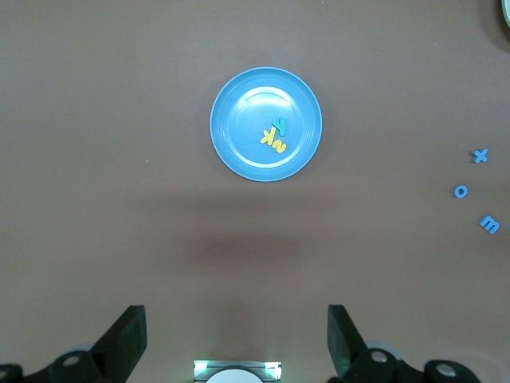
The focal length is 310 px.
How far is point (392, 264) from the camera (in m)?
0.639
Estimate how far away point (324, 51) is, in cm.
54.0
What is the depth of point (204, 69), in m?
0.543
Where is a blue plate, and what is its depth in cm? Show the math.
Position in the image: (266, 117)
Opposite edges: (266, 67), (266, 181)
Apparent size = 181 - 67 = 114 px
Physical size ~ 19.8 cm
Depth = focal length * physical size / apparent size = 310 * 19.8 / 114 = 53.8 cm
